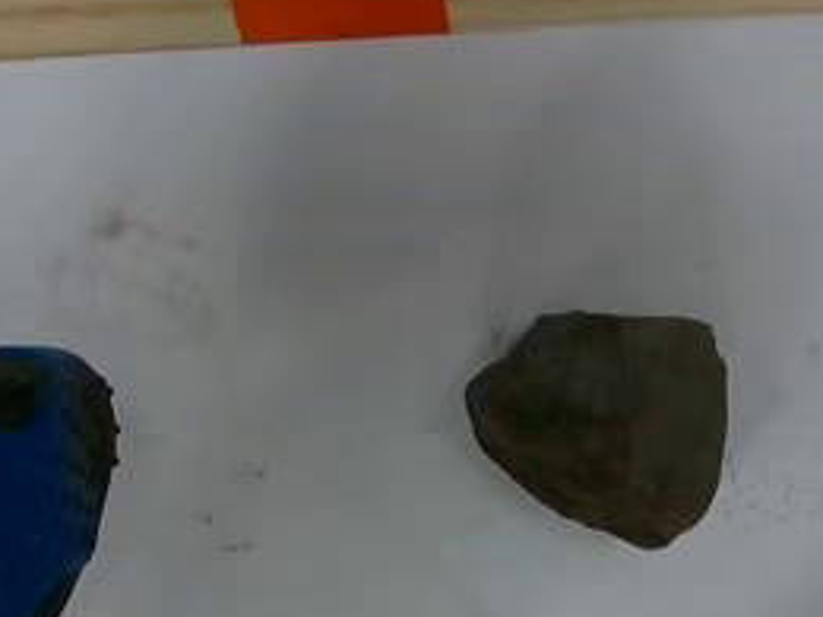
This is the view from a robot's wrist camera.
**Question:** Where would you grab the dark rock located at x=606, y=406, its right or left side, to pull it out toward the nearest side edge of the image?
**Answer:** Right.

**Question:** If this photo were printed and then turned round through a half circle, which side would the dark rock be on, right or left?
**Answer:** Left.

